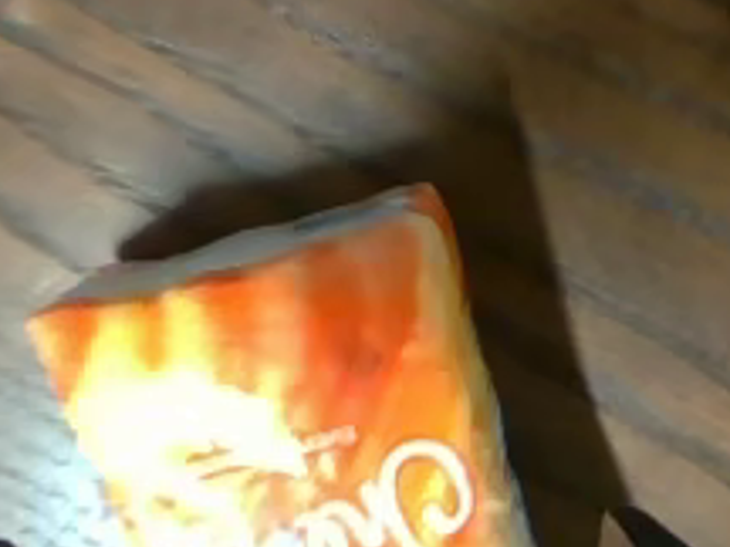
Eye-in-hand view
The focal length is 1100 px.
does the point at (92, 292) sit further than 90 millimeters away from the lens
Yes.
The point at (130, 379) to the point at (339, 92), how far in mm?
Around 48 millimeters.
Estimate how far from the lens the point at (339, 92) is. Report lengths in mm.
Around 149 millimeters.
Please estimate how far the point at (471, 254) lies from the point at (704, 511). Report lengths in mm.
Around 47 millimeters.
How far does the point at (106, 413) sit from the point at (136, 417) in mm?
Around 4 millimeters.
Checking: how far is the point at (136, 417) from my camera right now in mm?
Around 132 millimeters.
